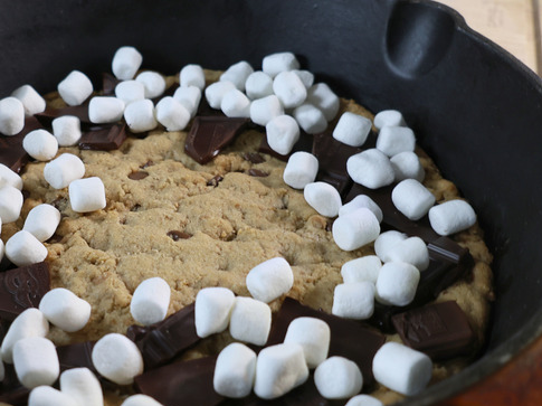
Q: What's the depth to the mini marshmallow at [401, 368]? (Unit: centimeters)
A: 25.6cm
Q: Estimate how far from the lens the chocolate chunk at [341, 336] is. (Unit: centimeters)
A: 27.1cm
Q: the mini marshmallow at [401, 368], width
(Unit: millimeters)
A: 10mm
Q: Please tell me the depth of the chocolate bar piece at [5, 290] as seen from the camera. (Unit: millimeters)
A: 284mm
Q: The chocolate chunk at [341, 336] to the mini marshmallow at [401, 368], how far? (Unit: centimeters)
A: 2.0cm
